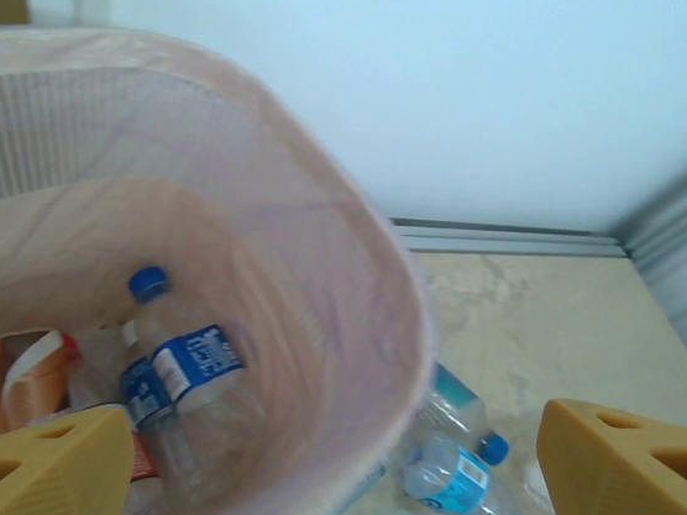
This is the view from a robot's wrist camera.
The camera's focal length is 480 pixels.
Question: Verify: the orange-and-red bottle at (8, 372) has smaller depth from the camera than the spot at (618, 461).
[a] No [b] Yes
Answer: a

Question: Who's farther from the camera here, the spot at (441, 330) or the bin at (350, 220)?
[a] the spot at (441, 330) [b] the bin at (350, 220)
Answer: a

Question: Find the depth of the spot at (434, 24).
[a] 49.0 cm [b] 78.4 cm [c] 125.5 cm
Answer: a

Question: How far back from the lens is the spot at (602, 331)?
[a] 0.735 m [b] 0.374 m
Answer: a

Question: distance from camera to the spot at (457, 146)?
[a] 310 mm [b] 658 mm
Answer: b

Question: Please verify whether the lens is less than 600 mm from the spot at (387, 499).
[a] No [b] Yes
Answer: b

